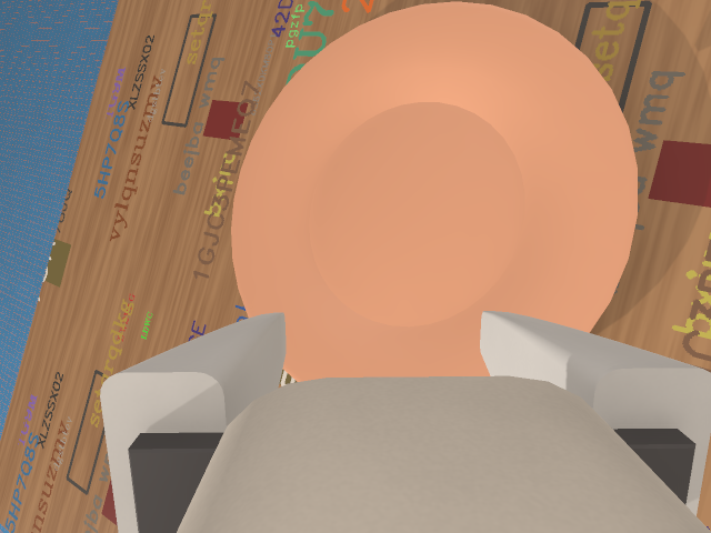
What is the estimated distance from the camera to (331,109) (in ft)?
0.89

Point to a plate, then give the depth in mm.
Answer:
[433,193], 243 mm

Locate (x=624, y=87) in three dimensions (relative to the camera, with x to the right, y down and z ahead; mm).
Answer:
(119, -79, 213)

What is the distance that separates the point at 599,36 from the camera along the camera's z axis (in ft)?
0.72

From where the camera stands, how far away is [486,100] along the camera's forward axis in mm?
234

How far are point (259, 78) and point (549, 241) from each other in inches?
8.30

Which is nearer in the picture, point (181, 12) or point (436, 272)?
point (436, 272)

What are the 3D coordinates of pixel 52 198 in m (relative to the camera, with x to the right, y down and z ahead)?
(-1.160, -0.262, 1.844)

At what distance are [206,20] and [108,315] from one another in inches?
8.82

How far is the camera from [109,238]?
1.186 feet

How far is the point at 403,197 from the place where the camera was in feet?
0.82

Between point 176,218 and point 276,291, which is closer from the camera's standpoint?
point 276,291

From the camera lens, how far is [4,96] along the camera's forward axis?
210.5 cm

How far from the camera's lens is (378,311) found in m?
0.25

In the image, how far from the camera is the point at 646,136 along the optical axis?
206 mm

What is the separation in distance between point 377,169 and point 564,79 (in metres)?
0.10

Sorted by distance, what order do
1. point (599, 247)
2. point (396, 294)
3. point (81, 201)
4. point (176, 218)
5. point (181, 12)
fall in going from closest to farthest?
point (599, 247)
point (396, 294)
point (176, 218)
point (181, 12)
point (81, 201)

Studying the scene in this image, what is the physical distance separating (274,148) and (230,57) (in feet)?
0.31
